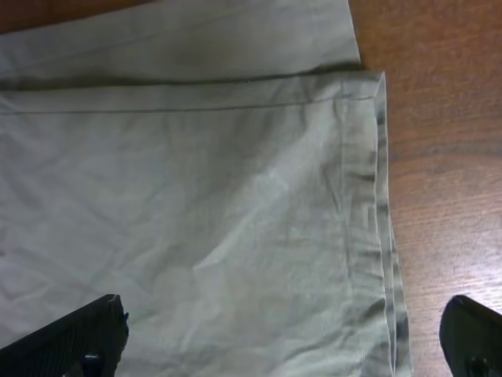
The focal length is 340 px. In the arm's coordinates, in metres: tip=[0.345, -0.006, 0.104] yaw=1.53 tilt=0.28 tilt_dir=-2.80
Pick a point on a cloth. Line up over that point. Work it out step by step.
Cloth: pixel (172, 195)
Going straight down, the gripper lands at: (305, 213)
Error right in the image ~ -0.084 m
Error up in the image ~ 0.010 m
Image right, in the arm's axes = (cos(yaw), sin(yaw)) = (cos(1.53), sin(1.53)) = (0.041, 0.999)
Image up, in the arm's axes = (-sin(yaw), cos(yaw)) = (-0.999, 0.041)
Move = error right * image right + error up * image up = -0.084 * (0.041, 0.999) + 0.010 * (-0.999, 0.041) = (-0.013, -0.084) m
New position = tip + move = (0.345, -0.006) + (-0.013, -0.084) = (0.332, -0.090) m
Length of the move = sqrt((-0.013)**2 + (-0.084)**2) = 0.085 m
Already lined up (within 0.02 m)? 0.085 >= 0.02, so no
